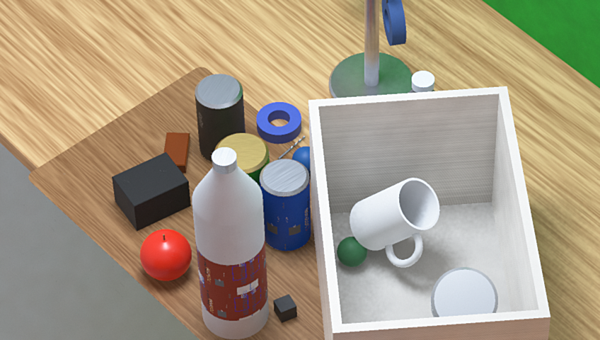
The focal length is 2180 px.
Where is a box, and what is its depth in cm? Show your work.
Position in the image: (151, 191)
Edges: (119, 206), (184, 175)
Apparent size = sqrt((184 - 119)^2 + (206 - 175)^2) = 72 px
Real size ≈ 10.1 cm
Distance from the camera = focal length * real size / apparent size = 2180 * 10.1 / 72 = 305.8 cm
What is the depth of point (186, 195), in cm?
298.6
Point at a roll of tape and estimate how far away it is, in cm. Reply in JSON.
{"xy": [394, 22], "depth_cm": 286.7}
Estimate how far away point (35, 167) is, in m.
3.07
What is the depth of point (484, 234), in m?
2.96
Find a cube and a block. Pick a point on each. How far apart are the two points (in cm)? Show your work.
Cube: at (285, 308), depth ≈ 285.6 cm
Block: at (178, 149), depth ≈ 305.4 cm
Gap across the image ≈ 26.0 cm
Depth gap = 305.4 - 285.6 = 19.8 cm
Distance = sqrt(gap across the image^2 + depth gap^2) = sqrt(26.0^2 + 19.8^2) = 32.7 cm
